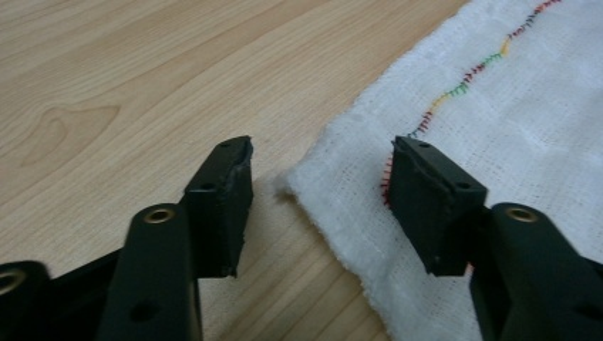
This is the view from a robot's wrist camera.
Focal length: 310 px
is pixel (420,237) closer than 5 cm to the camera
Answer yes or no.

No.

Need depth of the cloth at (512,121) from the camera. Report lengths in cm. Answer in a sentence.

That's 12.8 cm.

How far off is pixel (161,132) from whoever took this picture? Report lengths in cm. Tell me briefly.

Around 11.9 cm.

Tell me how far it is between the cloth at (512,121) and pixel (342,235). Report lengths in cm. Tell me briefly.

Estimated: 9.0 cm.

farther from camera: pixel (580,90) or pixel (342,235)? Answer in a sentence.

It's pixel (580,90).

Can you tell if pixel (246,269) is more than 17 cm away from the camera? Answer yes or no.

No.

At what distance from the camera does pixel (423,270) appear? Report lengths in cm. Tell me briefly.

Depth: 9.0 cm.

